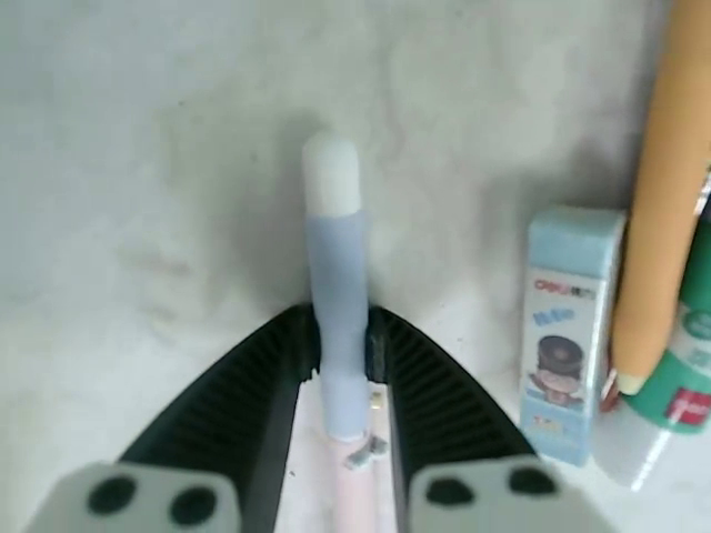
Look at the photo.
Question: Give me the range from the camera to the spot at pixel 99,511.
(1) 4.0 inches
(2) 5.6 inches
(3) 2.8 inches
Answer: 3

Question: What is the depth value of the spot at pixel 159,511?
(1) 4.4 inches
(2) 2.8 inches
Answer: 2

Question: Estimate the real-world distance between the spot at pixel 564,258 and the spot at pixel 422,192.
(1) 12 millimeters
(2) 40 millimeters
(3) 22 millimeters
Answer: 2

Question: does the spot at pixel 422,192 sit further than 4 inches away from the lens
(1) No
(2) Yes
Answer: 2

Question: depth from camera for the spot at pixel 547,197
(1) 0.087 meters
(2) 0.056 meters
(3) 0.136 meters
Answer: 3

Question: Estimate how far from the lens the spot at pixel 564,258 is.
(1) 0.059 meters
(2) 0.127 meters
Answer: 2

